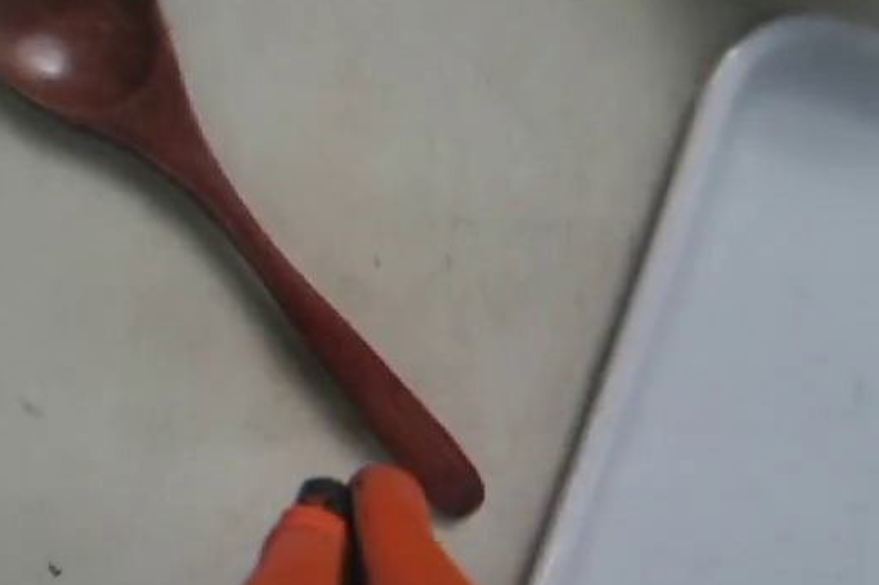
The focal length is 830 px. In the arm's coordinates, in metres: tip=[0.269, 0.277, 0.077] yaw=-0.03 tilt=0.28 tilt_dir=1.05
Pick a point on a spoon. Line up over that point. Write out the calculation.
Spoon: pixel (227, 217)
Going straight down, the gripper lands at: (295, 417)
Offset right in the image ~ -0.017 m
Offset up in the image ~ 0.048 m
Image right, in the arm's axes = (cos(yaw), sin(yaw)) = (cos(-0.03), sin(-0.03)) = (1.000, -0.030)
Image up, in the arm's axes = (-sin(yaw), cos(yaw)) = (0.030, 1.000)
Move = offset right * image right + offset up * image up = -0.017 * (1.000, -0.030) + 0.048 * (0.030, 1.000) = (-0.016, 0.049) m
Target = tip + move = (0.269, 0.277) + (-0.016, 0.049) = (0.253, 0.326) m
Length of the move = sqrt((-0.016)**2 + 0.049**2) = 0.052 m
Lined up before moving (within 0.02 m)? 0.052 >= 0.02, so no
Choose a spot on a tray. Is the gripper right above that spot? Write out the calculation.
Tray: pixel (747, 436)
Going straight down, the gripper lands at: (295, 417)
Offset right in the image ~ 0.119 m
Offset up in the image ~ -0.005 m
Image right, in the arm's axes = (cos(yaw), sin(yaw)) = (cos(-0.03), sin(-0.03)) = (1.000, -0.030)
Image up, in the arm's axes = (-sin(yaw), cos(yaw)) = (0.030, 1.000)
Move = offset right * image right + offset up * image up = 0.119 * (1.000, -0.030) + (-0.005) * (0.030, 1.000) = (0.119, -0.009) m
Target = tip + move = (0.269, 0.277) + (0.119, -0.009) = (0.388, 0.268) m
Length of the move = sqrt(0.119**2 + (-0.009)**2) = 0.119 m
Lined up (within 0.02 m)? 0.119 >= 0.02, so no
